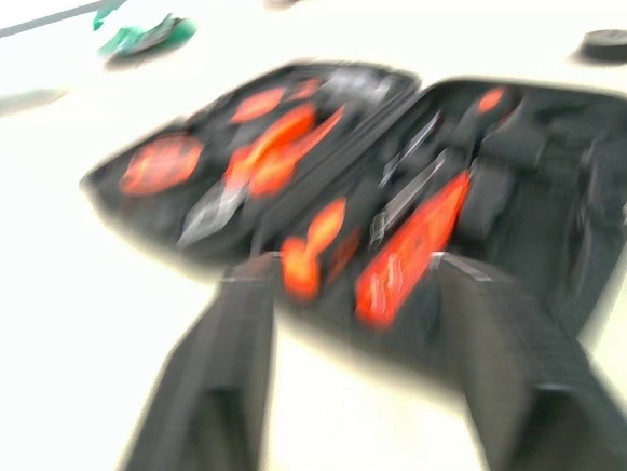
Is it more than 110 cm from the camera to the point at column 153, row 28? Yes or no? no
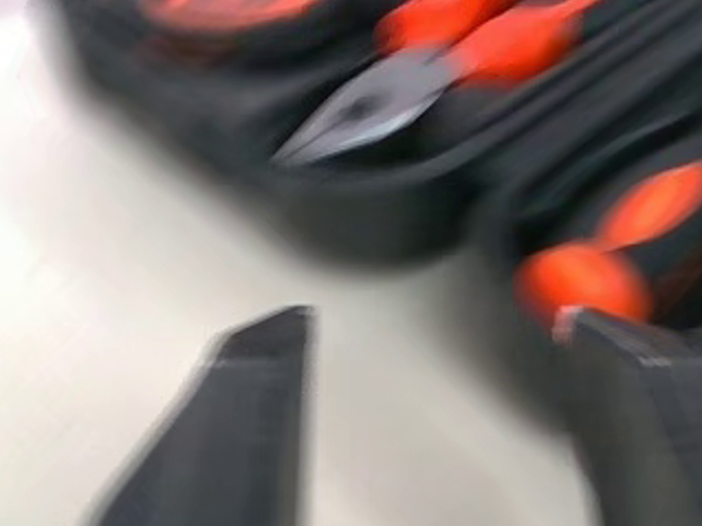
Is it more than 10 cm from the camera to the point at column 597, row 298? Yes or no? yes
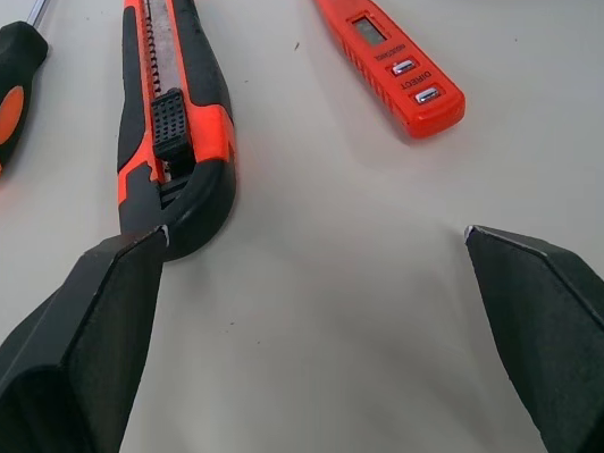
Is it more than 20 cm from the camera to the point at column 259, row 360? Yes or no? no
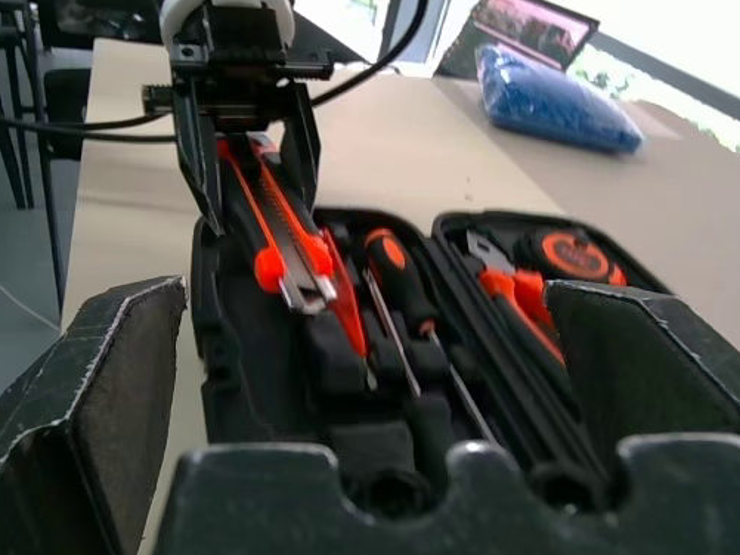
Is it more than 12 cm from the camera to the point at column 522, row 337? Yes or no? yes
